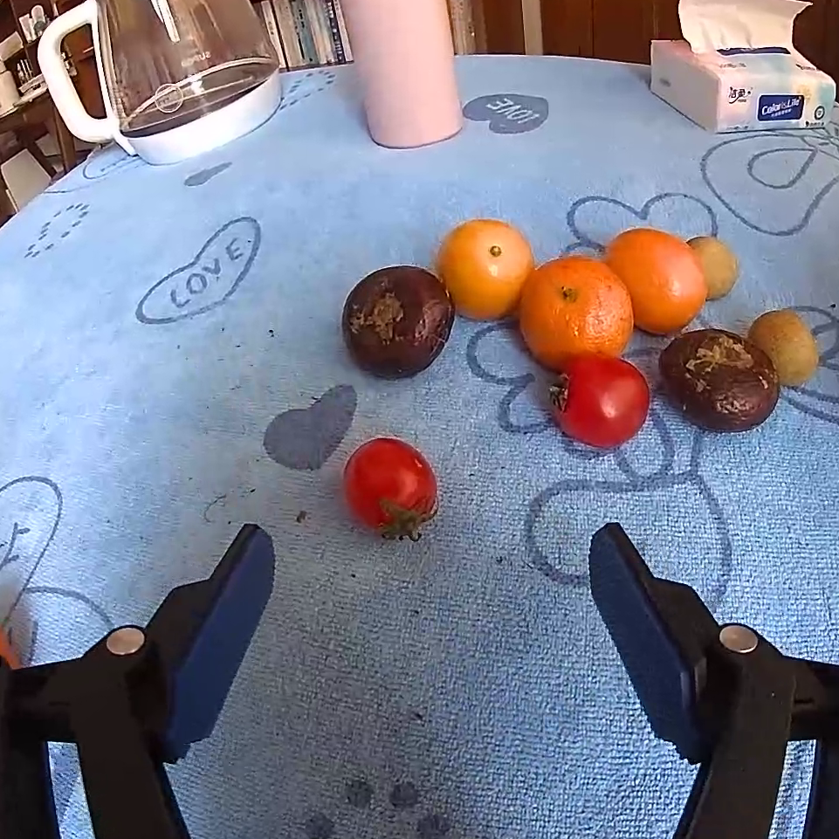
In a 1x2 grid whose cells are indexed by increasing x, which cell contains the tissue pack, column 1 or column 0?
column 1
If the two objects were slid sideways until they lined up along the camera's line of sight, which would block the other from view, the red tomato near [390, 484] or the pink flask?
the red tomato
Rotate the picture 90 degrees clockwise: which edge, bottom or top, is the tissue pack now closer to?
bottom
If the camera fired its flash, would the red tomato near [390, 484] catch less of that light than the pink flask?
no
